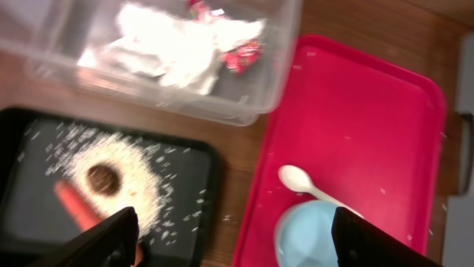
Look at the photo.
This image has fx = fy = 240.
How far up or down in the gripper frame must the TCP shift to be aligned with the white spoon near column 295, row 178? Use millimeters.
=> In the end effector's frame, the vertical correction needed to align with the white spoon near column 295, row 178 is 148 millimeters down.
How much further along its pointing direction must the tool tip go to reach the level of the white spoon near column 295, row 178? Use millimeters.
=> 227 millimeters.
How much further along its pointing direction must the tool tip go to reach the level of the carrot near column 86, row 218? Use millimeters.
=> 147 millimeters.
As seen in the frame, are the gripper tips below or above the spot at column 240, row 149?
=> The gripper tips appear below the spot at column 240, row 149 in the frame.
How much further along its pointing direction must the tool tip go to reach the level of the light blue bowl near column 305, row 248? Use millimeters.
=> 173 millimeters.
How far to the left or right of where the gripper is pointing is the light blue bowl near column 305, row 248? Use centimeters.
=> For the light blue bowl near column 305, row 248: 10.1 centimeters right.
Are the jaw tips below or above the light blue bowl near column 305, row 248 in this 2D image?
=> The jaw tips appear above the light blue bowl near column 305, row 248 in the 2D image.
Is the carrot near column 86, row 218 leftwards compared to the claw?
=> yes
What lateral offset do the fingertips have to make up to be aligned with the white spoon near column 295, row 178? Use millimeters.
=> Close to 88 millimeters right.
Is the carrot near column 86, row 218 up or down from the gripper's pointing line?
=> For pointing at the carrot near column 86, row 218, the required vertical shift in the gripper's frame is down.
